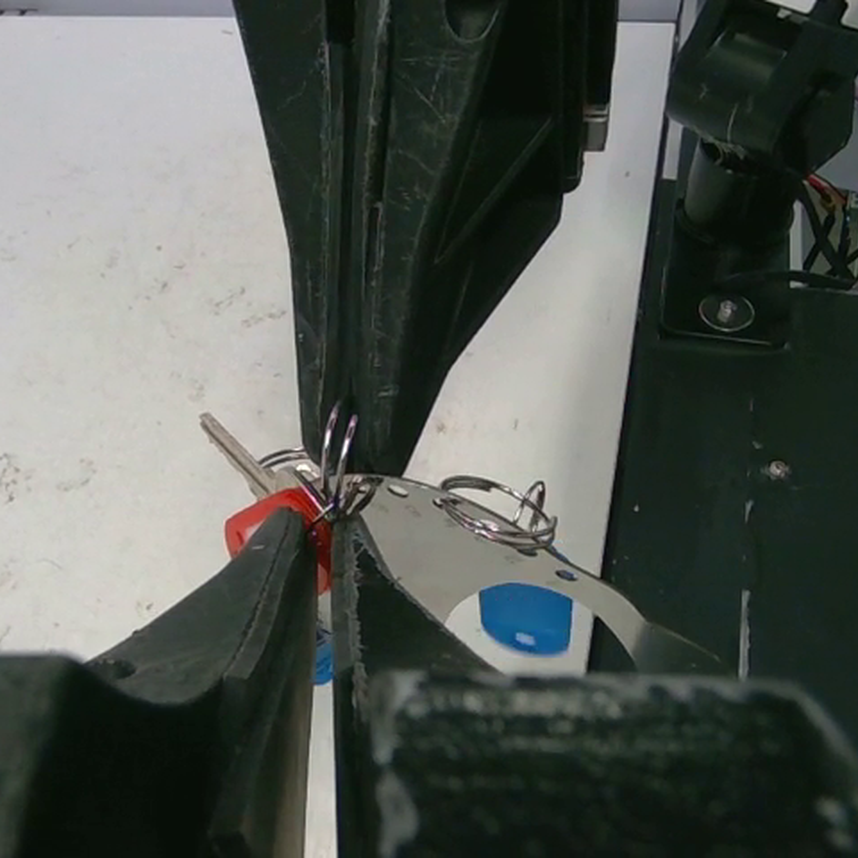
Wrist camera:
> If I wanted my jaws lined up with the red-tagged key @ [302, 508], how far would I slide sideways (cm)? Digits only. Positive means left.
+0.3
